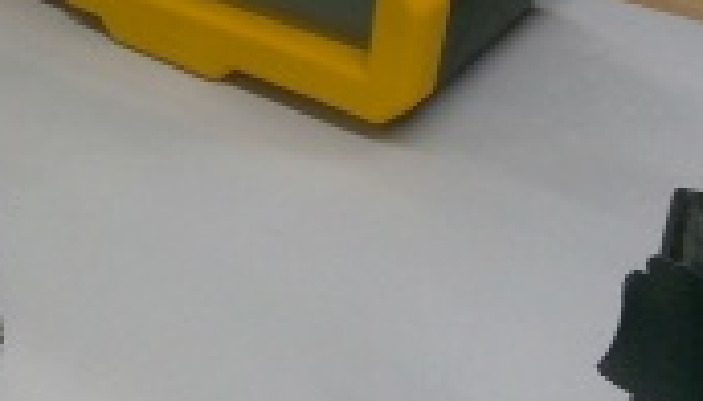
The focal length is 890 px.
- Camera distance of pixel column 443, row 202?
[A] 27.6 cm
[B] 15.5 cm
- A
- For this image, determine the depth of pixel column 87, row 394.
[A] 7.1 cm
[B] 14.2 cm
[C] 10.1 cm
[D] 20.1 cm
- D
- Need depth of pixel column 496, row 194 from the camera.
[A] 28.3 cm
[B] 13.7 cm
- A
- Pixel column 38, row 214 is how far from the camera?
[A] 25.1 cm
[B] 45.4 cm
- A
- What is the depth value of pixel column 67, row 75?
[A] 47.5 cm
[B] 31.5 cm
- B
